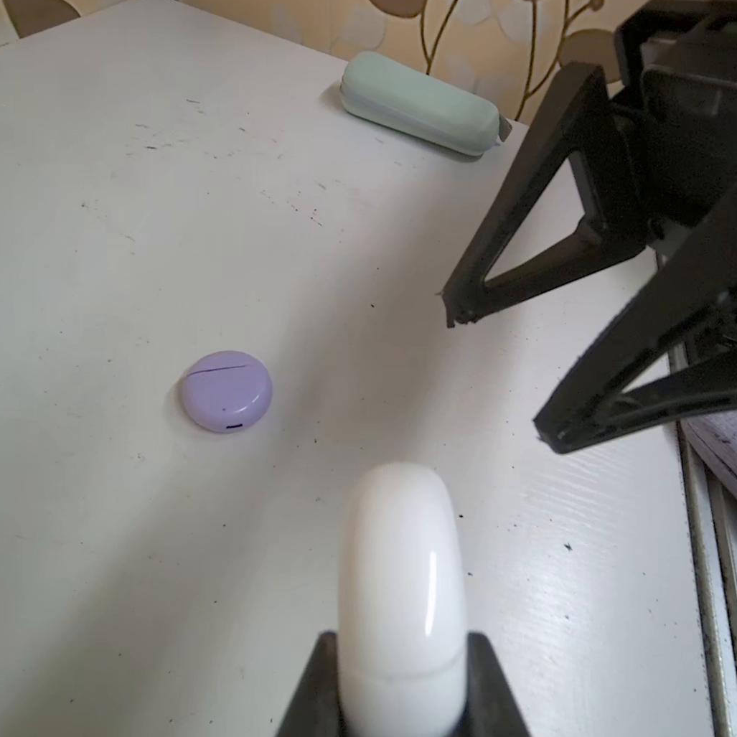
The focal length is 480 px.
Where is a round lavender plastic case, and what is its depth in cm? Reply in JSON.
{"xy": [226, 390], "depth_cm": 27.4}
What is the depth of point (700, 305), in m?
0.098
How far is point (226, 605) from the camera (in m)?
0.226
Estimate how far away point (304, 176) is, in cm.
45.7
